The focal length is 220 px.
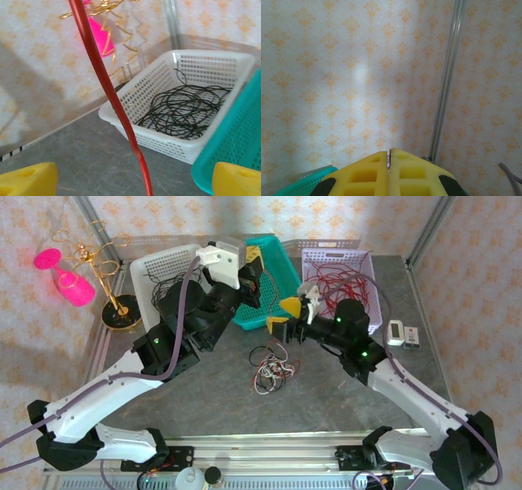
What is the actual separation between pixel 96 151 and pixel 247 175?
513 mm

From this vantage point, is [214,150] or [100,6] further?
[100,6]

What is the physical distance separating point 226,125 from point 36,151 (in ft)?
1.64

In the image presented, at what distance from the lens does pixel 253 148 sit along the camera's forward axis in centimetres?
44.5

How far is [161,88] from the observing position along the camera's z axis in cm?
68.2

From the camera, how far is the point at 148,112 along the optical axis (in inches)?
24.24

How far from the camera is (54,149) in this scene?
0.61 m

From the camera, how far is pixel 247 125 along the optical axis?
1.418 feet

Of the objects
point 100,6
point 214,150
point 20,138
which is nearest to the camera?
point 214,150

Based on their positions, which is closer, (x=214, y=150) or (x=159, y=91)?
(x=214, y=150)

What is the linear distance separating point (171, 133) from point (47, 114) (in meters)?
0.43

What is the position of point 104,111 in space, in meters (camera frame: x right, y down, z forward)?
(-0.060, 0.032, 0.528)

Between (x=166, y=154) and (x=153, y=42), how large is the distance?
0.49 metres

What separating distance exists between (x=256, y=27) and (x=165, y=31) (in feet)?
1.14

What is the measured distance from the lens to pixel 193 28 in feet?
2.53

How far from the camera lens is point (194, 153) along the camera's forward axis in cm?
39.1

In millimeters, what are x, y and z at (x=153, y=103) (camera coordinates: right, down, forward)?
(65, 16, 641)

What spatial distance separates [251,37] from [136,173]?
1.527 ft

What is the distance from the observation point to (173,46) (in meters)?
0.88

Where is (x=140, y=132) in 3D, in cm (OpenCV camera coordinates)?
(1.8, 6.6, 42.5)

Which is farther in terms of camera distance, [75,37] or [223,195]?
[75,37]

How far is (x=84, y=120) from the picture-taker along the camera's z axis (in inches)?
27.31

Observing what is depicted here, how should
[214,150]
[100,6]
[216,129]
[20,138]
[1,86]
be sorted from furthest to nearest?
[20,138] → [1,86] → [100,6] → [216,129] → [214,150]
